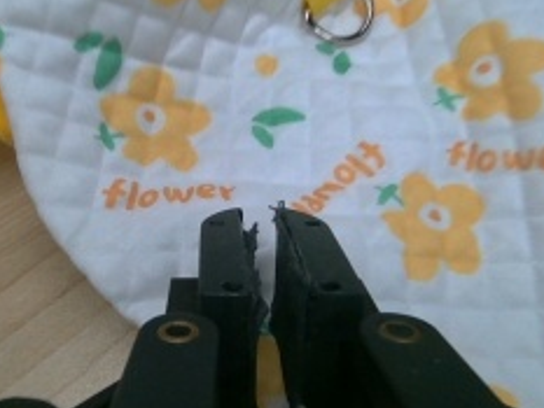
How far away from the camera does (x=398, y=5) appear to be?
0.167 meters

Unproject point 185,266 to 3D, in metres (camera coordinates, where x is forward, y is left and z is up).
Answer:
(0.098, 0.017, -0.012)

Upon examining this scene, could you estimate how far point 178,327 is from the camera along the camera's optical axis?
0.069 meters

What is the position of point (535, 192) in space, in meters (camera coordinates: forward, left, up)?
(0.130, -0.062, 0.003)

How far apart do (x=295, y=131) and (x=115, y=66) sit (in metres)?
0.050

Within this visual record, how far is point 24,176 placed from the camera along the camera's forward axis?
0.374 feet

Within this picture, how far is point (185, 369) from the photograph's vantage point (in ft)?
0.197

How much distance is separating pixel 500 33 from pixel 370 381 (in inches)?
4.76

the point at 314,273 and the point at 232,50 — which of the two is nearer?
the point at 314,273

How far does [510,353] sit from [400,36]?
96 millimetres

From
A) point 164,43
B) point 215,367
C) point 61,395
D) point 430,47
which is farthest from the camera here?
point 430,47

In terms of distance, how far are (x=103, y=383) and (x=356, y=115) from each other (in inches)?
3.73

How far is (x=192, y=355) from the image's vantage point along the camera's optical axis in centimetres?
6.3

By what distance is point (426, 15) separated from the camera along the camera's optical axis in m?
0.162

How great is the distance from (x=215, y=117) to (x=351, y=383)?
8.3 cm

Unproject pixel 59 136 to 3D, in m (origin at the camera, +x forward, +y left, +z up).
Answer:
(0.118, 0.052, 0.016)

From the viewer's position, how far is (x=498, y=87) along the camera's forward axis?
143 mm

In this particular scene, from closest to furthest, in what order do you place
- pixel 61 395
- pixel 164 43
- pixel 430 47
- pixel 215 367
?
pixel 215 367, pixel 61 395, pixel 164 43, pixel 430 47

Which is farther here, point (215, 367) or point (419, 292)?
point (419, 292)

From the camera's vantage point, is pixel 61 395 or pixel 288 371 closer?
pixel 288 371

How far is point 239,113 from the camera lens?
13.8 cm

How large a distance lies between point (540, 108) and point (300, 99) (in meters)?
0.060

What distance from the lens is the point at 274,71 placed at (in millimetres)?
145
